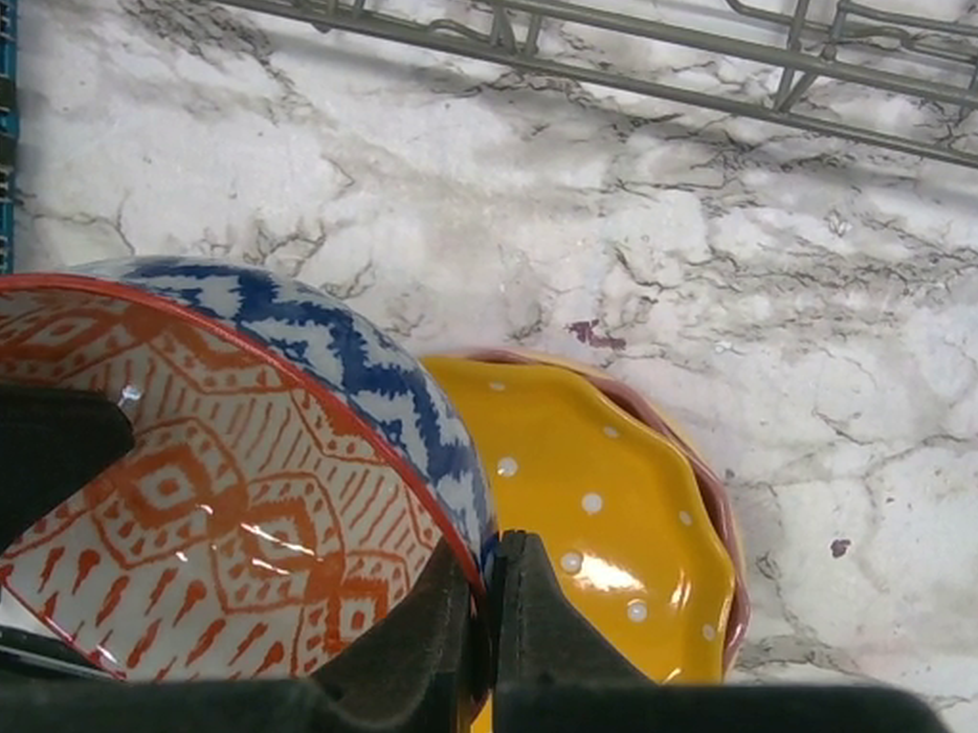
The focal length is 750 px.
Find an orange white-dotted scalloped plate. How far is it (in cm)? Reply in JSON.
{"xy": [586, 477], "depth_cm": 29.2}
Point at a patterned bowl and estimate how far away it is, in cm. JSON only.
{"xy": [301, 469], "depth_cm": 17.9}
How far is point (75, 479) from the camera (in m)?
0.152
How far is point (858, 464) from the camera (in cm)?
33.1
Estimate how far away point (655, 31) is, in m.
0.292
